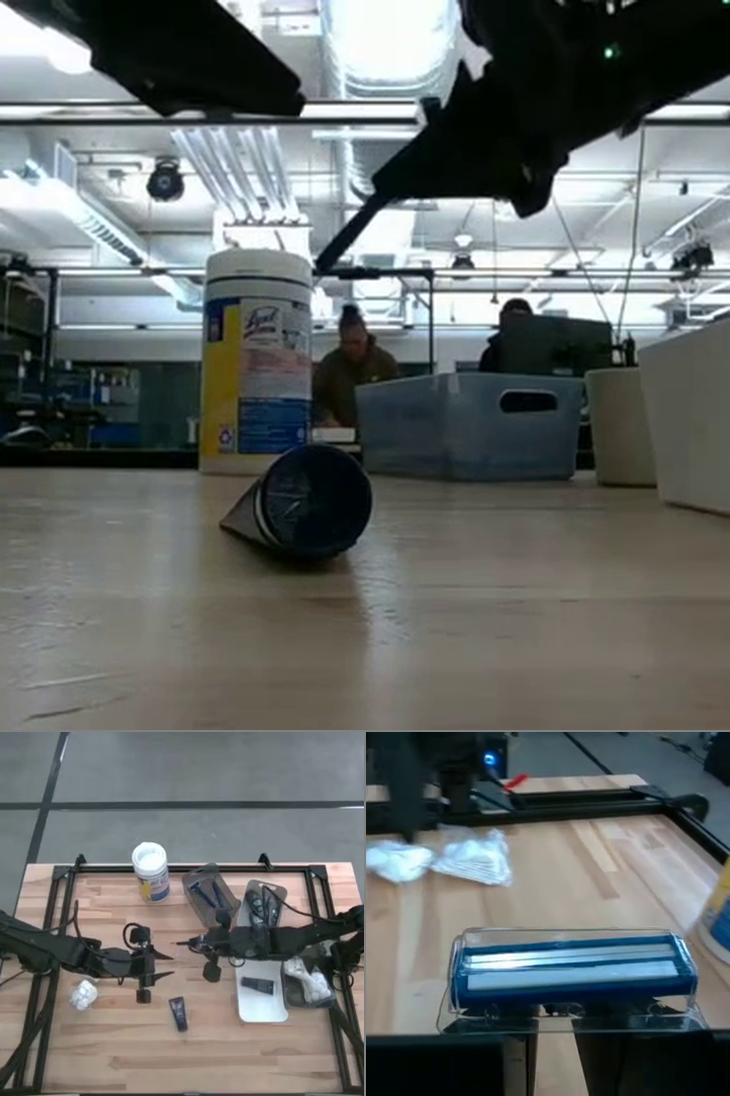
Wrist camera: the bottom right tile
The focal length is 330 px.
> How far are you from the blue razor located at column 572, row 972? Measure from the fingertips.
0.057 m
